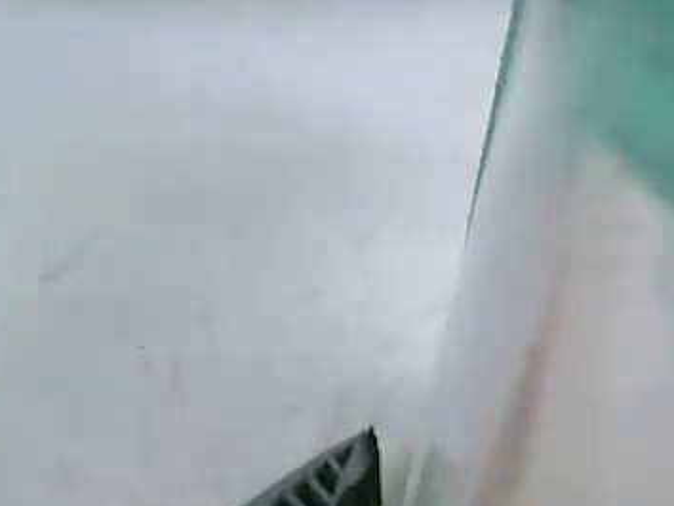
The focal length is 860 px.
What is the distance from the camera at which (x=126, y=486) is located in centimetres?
24.2

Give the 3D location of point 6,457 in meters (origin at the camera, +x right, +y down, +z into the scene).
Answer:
(-0.091, 0.057, 0.248)

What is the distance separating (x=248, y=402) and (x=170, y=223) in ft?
0.274

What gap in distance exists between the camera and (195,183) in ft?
1.082

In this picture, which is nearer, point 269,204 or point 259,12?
point 269,204

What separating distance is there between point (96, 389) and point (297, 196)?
0.340 feet

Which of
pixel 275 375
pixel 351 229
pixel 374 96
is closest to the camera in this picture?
pixel 275 375

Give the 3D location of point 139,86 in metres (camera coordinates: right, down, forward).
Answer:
(-0.080, -0.068, 0.371)

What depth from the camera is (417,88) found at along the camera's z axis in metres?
0.377

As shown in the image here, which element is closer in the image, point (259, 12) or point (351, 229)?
point (351, 229)

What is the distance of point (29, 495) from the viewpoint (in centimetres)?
24.1

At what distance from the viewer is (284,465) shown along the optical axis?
0.808 ft

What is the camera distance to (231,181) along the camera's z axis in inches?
13.03

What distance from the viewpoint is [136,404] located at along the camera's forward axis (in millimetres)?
261

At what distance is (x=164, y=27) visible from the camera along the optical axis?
1.318 feet

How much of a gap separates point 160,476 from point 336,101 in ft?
0.602

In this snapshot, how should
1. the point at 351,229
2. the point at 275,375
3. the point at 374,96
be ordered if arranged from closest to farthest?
the point at 275,375, the point at 351,229, the point at 374,96

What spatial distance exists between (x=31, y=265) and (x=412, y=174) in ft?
0.459

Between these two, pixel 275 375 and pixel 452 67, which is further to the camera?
pixel 452 67

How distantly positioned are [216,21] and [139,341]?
0.186 metres

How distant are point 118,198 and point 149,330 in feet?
0.209

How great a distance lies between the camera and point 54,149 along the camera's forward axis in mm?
341

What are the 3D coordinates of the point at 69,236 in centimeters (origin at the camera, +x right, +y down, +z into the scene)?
(-9.1, -0.5, 30.9)
